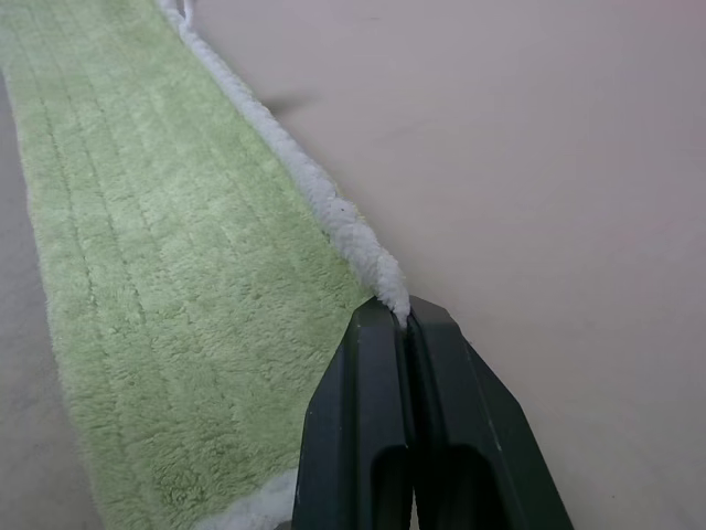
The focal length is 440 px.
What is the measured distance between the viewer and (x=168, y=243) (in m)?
0.128

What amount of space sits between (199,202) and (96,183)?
0.041 m

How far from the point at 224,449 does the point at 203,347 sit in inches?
1.03

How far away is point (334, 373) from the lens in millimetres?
68

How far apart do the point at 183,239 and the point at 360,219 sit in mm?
62

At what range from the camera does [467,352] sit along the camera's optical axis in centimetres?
6.9

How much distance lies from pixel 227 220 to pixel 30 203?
0.073 m

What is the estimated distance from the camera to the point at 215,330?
109mm

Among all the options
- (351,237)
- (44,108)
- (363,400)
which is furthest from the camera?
(44,108)

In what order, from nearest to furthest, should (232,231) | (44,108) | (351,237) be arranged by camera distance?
1. (351,237)
2. (232,231)
3. (44,108)

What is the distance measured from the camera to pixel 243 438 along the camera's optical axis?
0.093 m

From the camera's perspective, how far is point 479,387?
6.4 centimetres

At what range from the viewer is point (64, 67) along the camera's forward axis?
7.39 inches

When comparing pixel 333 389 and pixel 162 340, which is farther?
pixel 162 340

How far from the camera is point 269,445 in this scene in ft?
0.299

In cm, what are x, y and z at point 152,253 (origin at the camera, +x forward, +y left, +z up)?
(12.6, 5.6, 0.3)

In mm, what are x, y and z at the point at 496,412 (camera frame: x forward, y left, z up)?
(62, -22, -21)

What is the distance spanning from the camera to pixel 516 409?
0.206 feet

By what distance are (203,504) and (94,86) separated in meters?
0.171

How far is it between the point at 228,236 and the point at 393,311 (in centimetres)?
6.3

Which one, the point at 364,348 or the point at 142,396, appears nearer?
the point at 364,348

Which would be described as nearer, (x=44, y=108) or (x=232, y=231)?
(x=232, y=231)

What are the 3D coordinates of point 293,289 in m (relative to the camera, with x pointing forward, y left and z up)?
(0.111, 0.013, -0.006)
